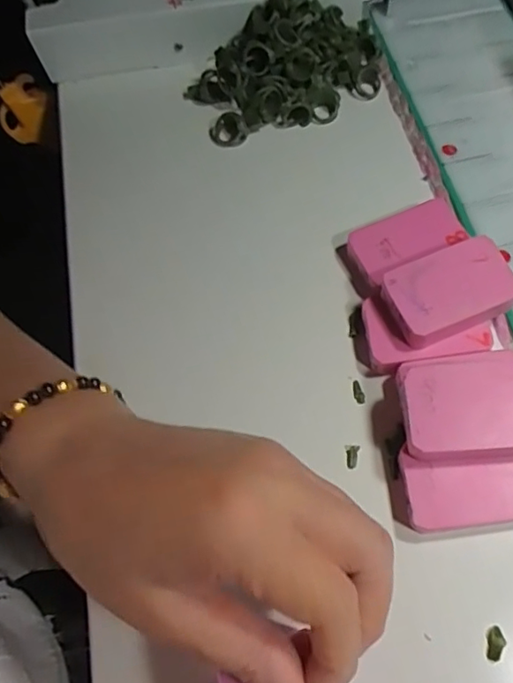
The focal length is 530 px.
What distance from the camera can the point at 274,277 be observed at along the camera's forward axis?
699mm

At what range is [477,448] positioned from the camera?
250 millimetres

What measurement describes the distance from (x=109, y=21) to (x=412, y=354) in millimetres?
332

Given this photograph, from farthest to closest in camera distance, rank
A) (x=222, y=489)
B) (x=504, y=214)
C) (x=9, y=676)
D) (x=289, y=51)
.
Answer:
1. (x=289, y=51)
2. (x=504, y=214)
3. (x=9, y=676)
4. (x=222, y=489)

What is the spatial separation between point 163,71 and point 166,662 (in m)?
0.417

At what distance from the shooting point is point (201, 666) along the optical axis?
25.7cm

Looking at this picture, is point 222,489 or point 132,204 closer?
point 222,489

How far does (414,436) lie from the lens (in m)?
0.257

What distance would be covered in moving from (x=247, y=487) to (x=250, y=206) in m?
0.468

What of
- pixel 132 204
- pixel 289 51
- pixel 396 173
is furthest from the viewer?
pixel 132 204

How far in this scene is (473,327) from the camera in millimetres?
295

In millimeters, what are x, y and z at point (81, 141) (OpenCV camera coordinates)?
(-157, -185, 515)

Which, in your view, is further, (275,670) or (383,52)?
(383,52)

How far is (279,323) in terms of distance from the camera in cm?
75.9

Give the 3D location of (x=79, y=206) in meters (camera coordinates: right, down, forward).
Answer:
(-0.186, -0.147, 0.602)

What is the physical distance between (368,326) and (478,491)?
10.8 centimetres

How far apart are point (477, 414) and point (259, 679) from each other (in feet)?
0.505

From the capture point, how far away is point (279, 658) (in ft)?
0.592

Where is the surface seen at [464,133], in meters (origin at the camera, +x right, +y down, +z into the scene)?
(0.156, -0.155, 0.376)

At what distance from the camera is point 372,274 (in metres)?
0.320

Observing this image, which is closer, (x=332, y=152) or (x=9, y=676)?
(x=9, y=676)

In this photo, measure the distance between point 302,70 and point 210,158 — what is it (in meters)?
0.156

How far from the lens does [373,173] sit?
543 millimetres
